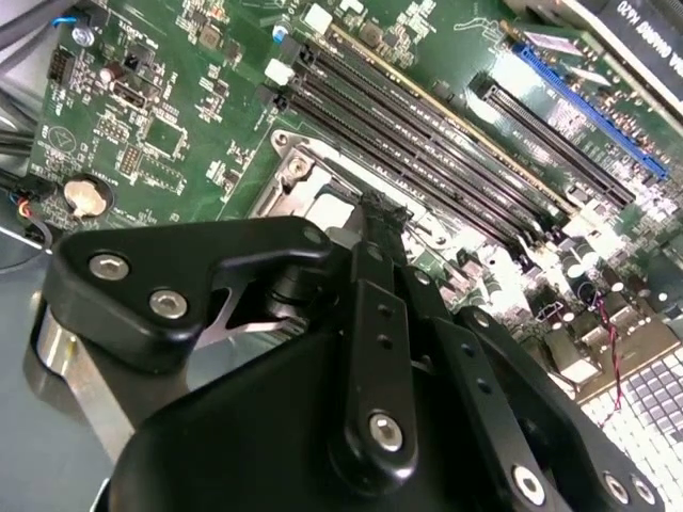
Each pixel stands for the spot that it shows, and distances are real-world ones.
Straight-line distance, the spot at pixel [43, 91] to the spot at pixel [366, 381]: 21.4cm.
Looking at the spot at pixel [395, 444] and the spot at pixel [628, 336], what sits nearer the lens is the spot at pixel [395, 444].
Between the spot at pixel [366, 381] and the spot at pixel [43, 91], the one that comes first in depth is the spot at pixel [366, 381].
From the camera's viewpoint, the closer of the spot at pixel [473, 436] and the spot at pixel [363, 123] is the spot at pixel [473, 436].
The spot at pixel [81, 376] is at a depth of 7.1cm.
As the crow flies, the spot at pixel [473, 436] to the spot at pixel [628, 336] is 20.7cm.
